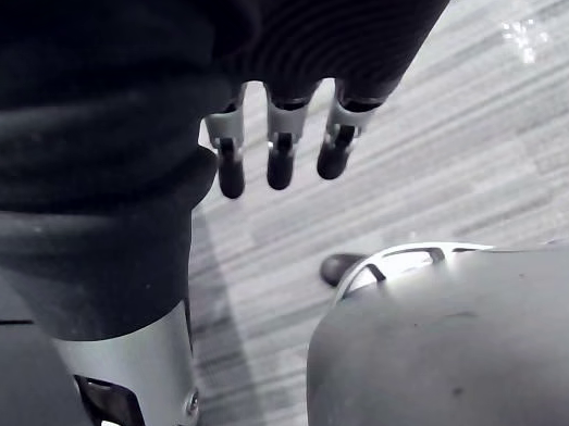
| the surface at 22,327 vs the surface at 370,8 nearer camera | the surface at 370,8 |
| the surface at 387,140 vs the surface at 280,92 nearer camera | the surface at 280,92 |
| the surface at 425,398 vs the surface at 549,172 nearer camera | the surface at 425,398 |
